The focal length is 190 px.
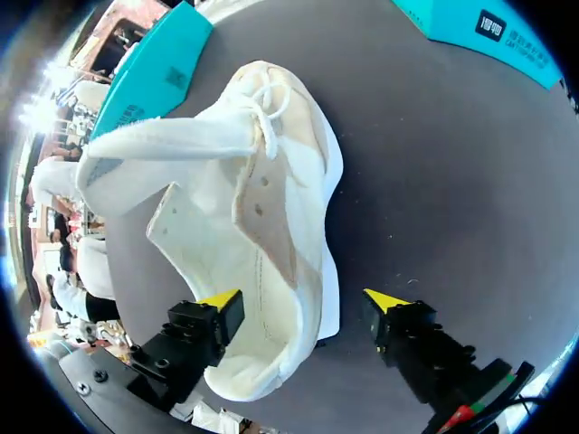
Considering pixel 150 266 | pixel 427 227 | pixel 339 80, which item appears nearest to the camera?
pixel 427 227

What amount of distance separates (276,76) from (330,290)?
0.615ft

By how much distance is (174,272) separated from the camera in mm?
248

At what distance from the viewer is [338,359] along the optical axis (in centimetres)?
16.9

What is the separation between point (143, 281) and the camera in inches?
11.63

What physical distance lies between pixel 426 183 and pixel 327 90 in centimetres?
14.1

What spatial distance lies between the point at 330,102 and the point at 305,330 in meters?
0.202

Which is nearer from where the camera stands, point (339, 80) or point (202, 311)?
point (202, 311)

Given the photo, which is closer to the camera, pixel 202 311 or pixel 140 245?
pixel 202 311

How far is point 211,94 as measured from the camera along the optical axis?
22.4 cm

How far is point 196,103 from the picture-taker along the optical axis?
0.234 meters

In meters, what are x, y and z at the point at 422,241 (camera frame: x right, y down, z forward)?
(0.107, 0.017, 0.146)

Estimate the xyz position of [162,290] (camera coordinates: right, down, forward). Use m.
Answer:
(-0.259, 0.126, 0.266)

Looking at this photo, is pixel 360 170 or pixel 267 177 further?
pixel 360 170

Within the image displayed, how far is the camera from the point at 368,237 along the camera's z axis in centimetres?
16.1

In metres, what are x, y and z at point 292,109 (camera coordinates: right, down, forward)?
(-0.007, -0.077, 0.115)

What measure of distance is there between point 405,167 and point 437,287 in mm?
117

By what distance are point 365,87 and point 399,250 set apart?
0.170 meters

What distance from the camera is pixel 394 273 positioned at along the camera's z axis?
15.4 centimetres

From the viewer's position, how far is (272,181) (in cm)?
8.4

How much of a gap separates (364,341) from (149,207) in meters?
0.398

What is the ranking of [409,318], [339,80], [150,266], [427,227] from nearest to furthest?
[409,318] → [427,227] → [339,80] → [150,266]

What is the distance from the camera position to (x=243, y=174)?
0.237 feet
